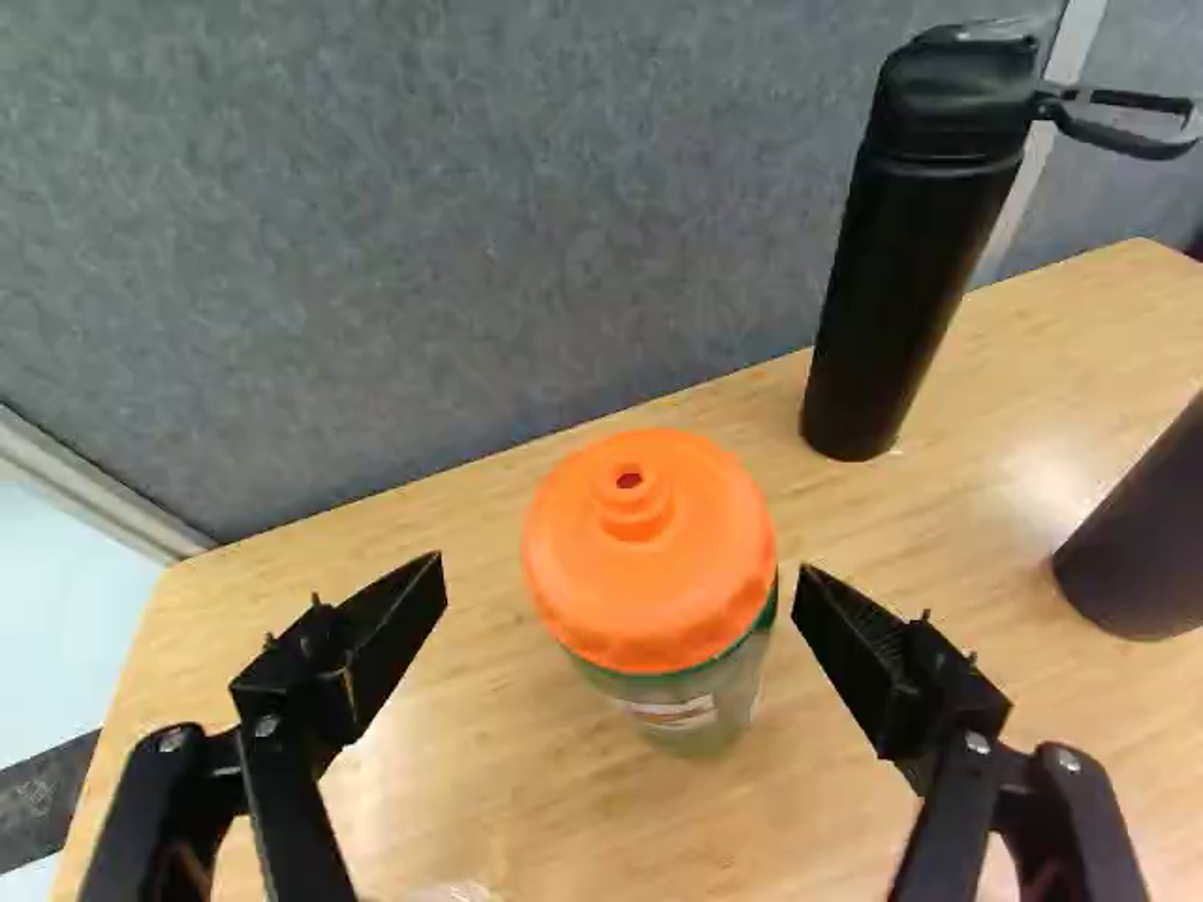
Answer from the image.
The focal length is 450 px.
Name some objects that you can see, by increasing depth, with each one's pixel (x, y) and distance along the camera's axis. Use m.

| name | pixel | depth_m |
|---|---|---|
| orange lid bottle | [649, 555] | 0.105 |
| black water bottle | [938, 160] | 0.194 |

